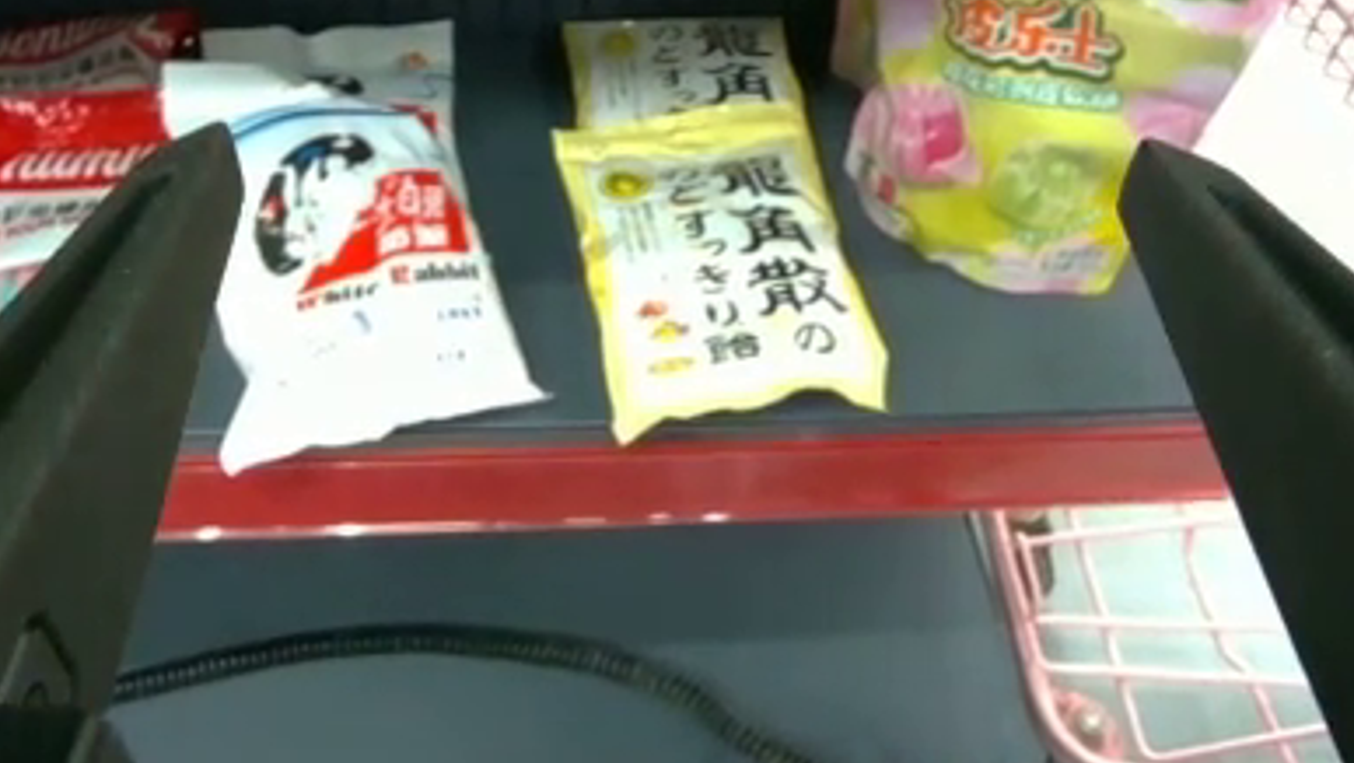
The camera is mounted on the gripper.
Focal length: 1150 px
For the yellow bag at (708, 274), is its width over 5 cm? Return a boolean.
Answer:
true
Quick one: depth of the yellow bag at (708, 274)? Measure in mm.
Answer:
It's roughly 537 mm from the lens.
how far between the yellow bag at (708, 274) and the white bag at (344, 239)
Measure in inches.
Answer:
6.6 in
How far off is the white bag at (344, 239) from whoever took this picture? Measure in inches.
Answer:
I'd say 20.1 in.
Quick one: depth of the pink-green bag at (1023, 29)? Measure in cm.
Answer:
49.9 cm.
